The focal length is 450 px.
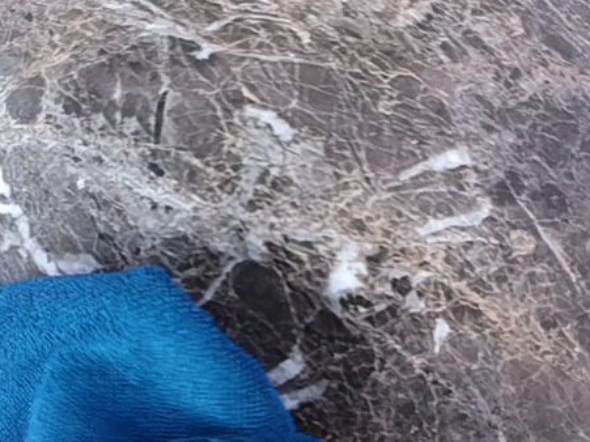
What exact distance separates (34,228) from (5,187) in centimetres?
1.8

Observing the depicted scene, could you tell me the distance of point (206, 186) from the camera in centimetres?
12.1

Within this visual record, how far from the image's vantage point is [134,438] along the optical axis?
0.274 ft

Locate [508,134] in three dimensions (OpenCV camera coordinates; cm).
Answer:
(6.5, -2.7, 12.5)

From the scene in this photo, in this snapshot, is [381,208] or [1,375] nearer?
[1,375]

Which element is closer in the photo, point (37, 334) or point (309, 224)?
point (37, 334)

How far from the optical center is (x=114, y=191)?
0.120 metres

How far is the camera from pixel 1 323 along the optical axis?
0.091 meters

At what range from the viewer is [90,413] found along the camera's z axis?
0.085 metres

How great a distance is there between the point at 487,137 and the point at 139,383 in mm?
115

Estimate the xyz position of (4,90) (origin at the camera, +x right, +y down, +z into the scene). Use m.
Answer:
(-0.097, -0.046, 0.126)

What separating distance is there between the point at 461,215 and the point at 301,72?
0.061 meters

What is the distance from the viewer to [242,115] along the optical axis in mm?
124

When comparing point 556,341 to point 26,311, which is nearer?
point 26,311

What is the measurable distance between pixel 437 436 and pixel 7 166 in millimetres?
152

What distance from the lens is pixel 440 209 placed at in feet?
0.396

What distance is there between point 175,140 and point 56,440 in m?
0.084

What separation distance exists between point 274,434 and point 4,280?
0.303 feet

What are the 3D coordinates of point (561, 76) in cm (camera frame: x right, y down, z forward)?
(9.1, -5.0, 13.0)

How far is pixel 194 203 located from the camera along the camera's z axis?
0.393ft

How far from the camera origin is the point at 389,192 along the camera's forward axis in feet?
0.398
